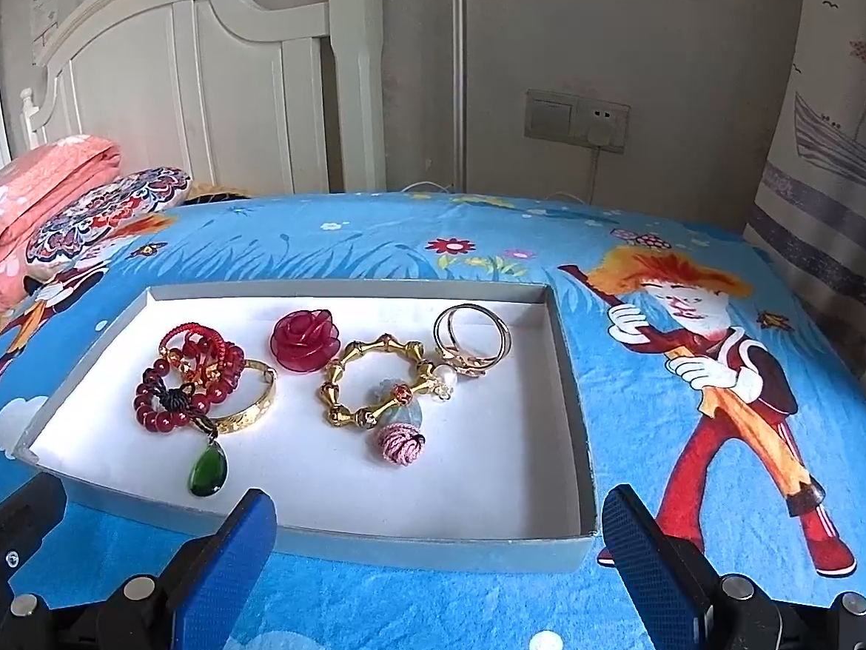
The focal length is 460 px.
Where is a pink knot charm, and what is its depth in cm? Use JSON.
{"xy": [396, 443], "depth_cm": 19.8}
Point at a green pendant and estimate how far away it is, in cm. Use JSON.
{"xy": [208, 475], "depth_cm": 19.7}
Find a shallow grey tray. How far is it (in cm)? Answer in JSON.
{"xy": [575, 419], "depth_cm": 19.9}
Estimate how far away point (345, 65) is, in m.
0.66
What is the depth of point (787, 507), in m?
0.18
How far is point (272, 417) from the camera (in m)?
0.23
